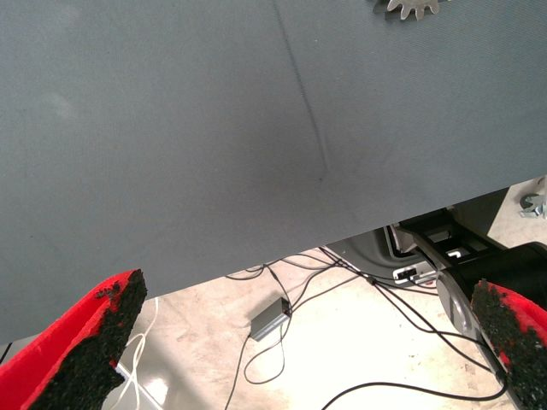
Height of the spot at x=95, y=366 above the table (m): 0.209
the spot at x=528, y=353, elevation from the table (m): 0.210
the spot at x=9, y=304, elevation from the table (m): 0.000
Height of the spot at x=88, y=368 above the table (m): 0.210
